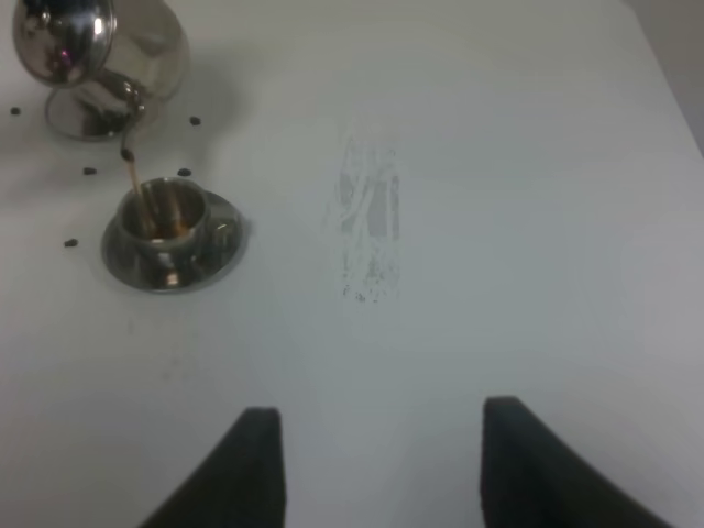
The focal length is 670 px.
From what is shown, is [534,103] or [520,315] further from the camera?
[534,103]

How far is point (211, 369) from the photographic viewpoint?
39.9 cm

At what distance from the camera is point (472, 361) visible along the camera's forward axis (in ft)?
1.346

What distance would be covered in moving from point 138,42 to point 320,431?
0.264m

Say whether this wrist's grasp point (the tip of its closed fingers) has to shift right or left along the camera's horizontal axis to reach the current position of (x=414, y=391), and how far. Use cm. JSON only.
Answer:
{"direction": "right", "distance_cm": 3.3}

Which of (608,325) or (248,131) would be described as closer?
(608,325)

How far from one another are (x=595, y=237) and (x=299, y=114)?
0.824 ft

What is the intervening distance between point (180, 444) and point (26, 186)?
23.9 cm

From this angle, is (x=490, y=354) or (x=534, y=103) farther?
(x=534, y=103)

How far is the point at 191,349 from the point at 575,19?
49.7 centimetres

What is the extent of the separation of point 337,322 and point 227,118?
21.8 centimetres

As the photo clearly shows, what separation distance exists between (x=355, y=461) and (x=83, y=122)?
0.335 meters

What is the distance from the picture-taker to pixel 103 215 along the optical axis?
47.2cm

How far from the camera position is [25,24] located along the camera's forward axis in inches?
15.61

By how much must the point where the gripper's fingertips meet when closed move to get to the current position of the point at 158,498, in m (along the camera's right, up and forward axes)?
(-0.097, -0.084, 0.208)

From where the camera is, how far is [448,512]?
352 millimetres

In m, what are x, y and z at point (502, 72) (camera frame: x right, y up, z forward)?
(0.132, 0.172, 0.602)

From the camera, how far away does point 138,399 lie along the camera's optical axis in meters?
0.383

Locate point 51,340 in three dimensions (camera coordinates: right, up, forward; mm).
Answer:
(-181, -45, 404)

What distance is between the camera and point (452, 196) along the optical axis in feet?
1.641

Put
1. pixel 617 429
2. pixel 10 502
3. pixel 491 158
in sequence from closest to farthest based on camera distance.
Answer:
pixel 10 502, pixel 617 429, pixel 491 158

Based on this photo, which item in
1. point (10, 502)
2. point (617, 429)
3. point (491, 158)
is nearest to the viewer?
point (10, 502)

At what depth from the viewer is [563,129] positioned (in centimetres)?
55.4

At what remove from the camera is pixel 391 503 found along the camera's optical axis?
353 mm

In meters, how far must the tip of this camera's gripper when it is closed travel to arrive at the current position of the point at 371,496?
0.251

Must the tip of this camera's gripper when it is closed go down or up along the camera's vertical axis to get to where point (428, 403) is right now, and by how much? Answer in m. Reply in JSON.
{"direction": "down", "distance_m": 0.050}

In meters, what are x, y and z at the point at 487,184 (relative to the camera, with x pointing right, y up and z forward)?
(0.101, 0.061, 0.510)
